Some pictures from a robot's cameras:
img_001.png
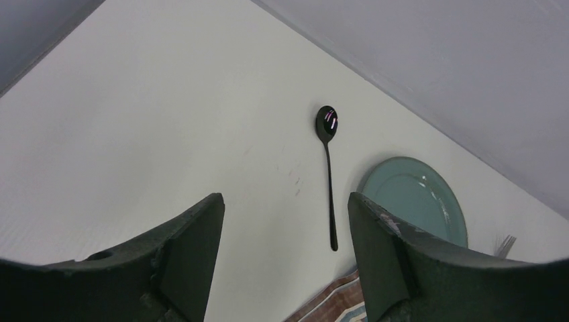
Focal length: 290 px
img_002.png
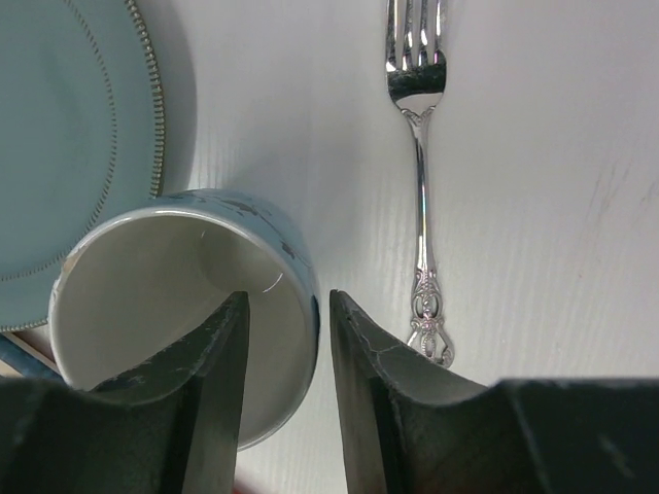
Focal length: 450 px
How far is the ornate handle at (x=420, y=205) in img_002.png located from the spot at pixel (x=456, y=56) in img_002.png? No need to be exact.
~68 millimeters

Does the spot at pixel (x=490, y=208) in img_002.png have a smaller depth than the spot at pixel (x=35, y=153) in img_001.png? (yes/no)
yes

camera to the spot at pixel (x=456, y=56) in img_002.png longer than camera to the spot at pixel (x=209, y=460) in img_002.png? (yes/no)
yes

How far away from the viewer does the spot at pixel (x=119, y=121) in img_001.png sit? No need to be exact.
~331 millimeters

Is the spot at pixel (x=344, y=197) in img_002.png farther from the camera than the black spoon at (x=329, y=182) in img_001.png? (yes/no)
no

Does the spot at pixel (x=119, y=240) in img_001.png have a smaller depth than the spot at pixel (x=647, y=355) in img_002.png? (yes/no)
no

